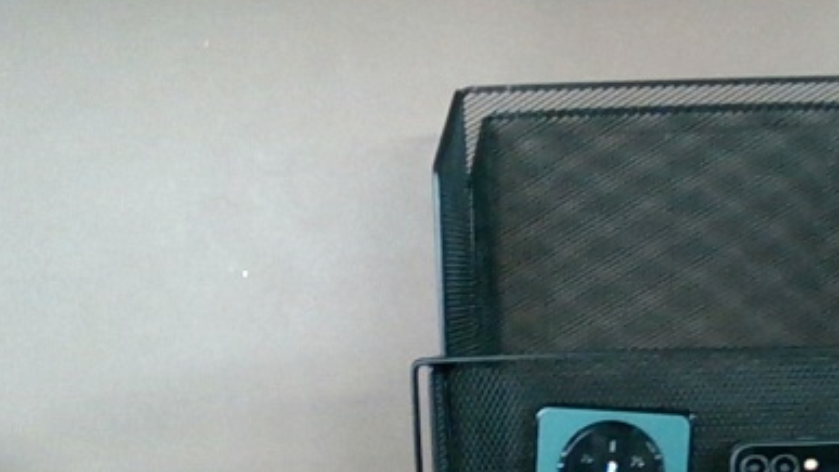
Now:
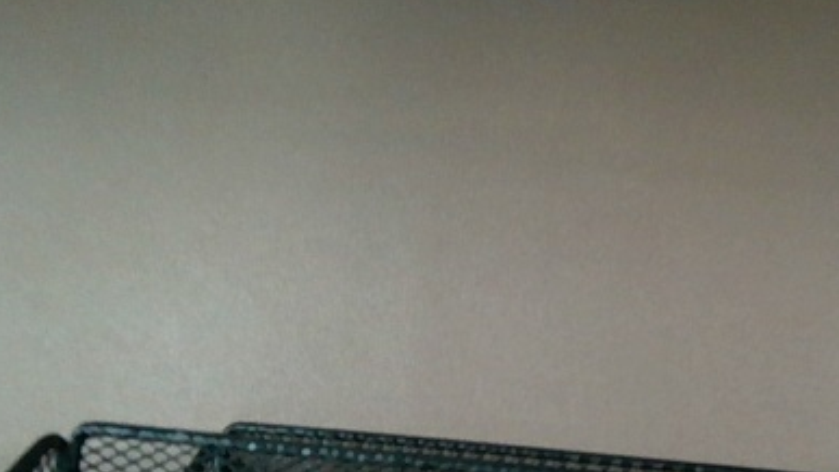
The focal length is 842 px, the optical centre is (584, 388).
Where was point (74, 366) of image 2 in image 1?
[401, 99]
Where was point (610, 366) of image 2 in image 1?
[675, 64]
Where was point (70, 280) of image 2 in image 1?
[391, 54]
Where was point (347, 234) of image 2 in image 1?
[534, 12]
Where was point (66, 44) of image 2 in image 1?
out of view
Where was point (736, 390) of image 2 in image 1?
[739, 68]
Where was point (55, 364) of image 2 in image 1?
[391, 100]
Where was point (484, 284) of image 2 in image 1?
[607, 29]
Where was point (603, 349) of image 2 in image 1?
[671, 55]
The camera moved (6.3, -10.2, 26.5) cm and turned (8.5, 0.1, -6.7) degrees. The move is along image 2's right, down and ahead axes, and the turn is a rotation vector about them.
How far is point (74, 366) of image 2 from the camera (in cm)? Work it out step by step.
Same point in image 1: (401, 99)
Lens distortion: small
With the camera's turn undone = (401, 99) rotated by (-8.5, -0.1, 6.7) degrees = (433, 214)
Shift in x = 433 − 74 = 359 px
Pixels from centre = 433 − 584 = -151 px
Depth = (focal length × move right − pixels from centre × move ahead) / shift = (842 × 6.3 − (-151) × 26.5) / 359 = (5304.6 − (-4001.5)) / 359 = 9306.1 / 359 = 25.9 cm
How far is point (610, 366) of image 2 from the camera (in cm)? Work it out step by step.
Same point in image 1: (675, 64)
Lens distortion: small
With the camera's turn undone = (675, 64) rotated by (-8.5, -0.1, 6.7) degrees = (698, 212)
Shift in y = 212 − 366 = -154 px
Pixels from centre = 212 − 388 = -176 px
Depth = (focal length × move down − pixels from centre × move ahead) / shift = (842 × (-10.2) − (-176) × 26.5) / (-154) = (-8588.4 − (-4664)) / (-154) = -3924.4 / (-154) = 25.5 cm
